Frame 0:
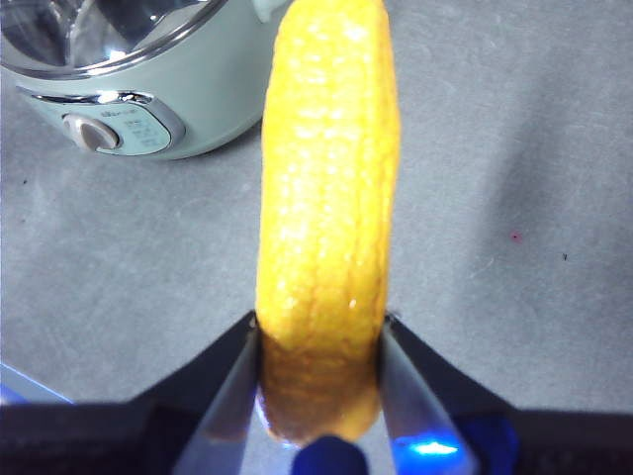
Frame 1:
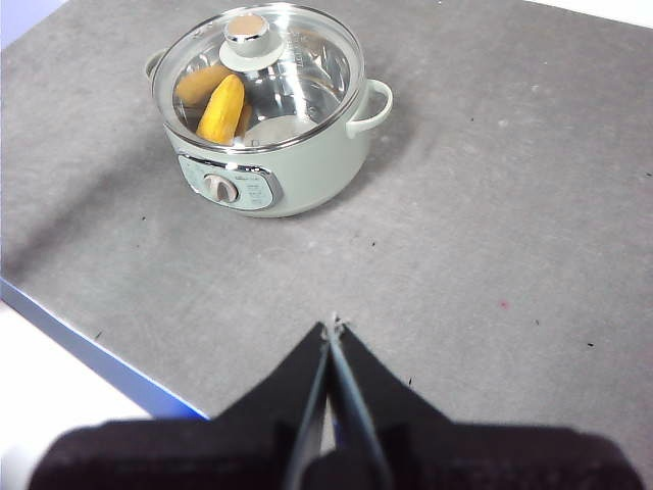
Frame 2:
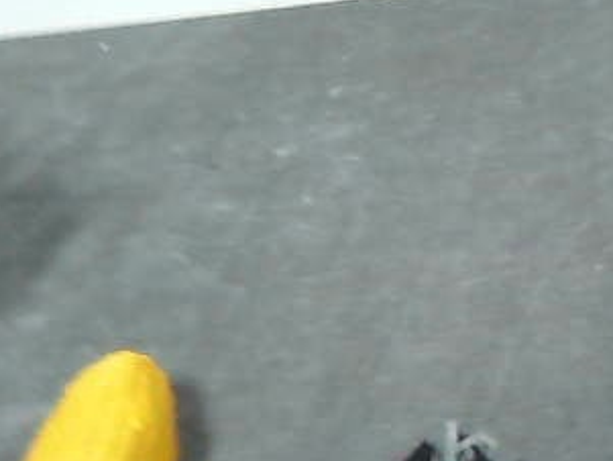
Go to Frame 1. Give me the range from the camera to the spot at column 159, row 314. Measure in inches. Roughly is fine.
roughly 21 in
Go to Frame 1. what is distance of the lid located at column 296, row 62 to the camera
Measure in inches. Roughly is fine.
roughly 23 in
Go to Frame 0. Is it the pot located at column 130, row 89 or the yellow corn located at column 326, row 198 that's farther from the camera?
the pot
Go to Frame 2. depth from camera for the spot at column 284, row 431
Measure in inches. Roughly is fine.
roughly 13 in
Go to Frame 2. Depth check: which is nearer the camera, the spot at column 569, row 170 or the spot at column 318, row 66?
the spot at column 569, row 170
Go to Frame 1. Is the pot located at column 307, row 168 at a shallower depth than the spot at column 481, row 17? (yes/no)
yes
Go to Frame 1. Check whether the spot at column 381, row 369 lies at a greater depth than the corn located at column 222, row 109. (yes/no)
no
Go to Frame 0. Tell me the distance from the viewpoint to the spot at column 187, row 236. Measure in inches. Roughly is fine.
roughly 15 in
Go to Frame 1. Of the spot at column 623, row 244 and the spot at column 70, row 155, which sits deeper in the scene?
the spot at column 70, row 155
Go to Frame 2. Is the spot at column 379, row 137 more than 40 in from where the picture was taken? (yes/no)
no
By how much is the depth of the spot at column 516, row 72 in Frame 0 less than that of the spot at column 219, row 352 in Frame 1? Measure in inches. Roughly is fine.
4 in
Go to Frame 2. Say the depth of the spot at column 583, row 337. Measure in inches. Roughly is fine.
roughly 13 in
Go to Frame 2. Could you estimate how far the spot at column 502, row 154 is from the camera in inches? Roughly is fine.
roughly 19 in
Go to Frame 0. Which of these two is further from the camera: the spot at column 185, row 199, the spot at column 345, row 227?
the spot at column 185, row 199
